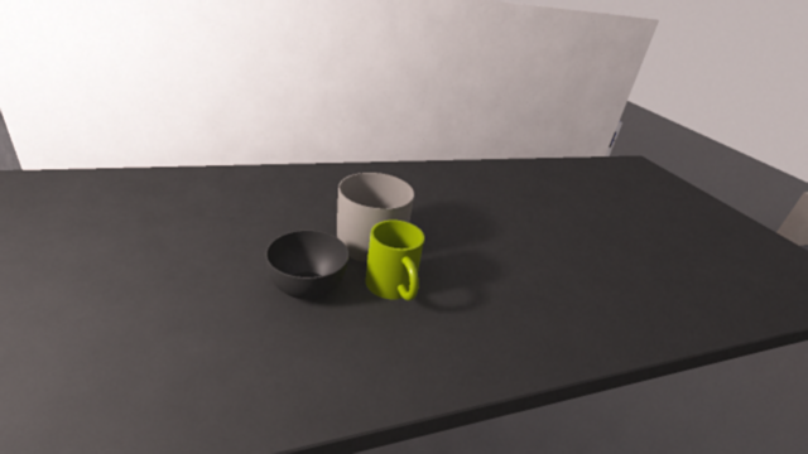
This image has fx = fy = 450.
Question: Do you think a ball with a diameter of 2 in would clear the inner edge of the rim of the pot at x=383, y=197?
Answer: yes

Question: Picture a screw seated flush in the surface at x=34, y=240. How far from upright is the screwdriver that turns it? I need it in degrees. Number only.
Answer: 0

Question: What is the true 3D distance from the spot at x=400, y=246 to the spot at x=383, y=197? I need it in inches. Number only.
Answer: 4

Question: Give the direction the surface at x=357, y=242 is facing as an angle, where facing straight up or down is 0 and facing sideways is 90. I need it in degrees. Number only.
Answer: 87

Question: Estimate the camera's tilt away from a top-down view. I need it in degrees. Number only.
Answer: 58

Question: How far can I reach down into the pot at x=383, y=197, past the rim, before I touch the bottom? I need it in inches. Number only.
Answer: 3

